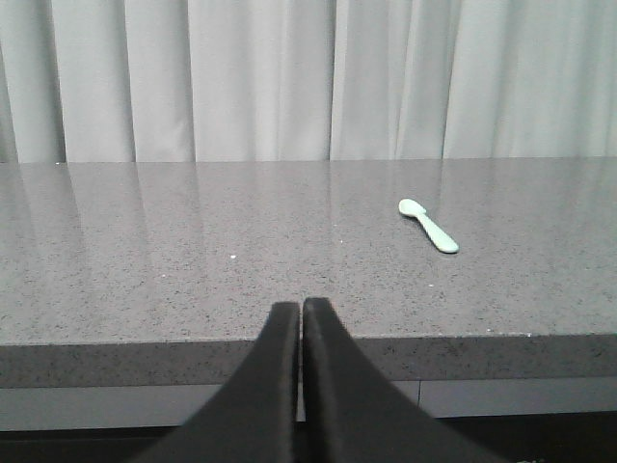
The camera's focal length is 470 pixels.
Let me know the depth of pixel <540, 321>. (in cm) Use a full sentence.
Pixel <540, 321> is at a depth of 38.5 cm.
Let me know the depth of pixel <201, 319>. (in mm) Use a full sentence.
Looking through the camera, pixel <201, 319> is about 393 mm away.
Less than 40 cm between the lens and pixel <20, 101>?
no
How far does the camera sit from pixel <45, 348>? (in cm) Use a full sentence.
The depth of pixel <45, 348> is 36.4 cm.
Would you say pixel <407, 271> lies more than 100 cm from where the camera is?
no
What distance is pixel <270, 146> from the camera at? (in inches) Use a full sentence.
The range from the camera to pixel <270, 146> is 38.3 in.
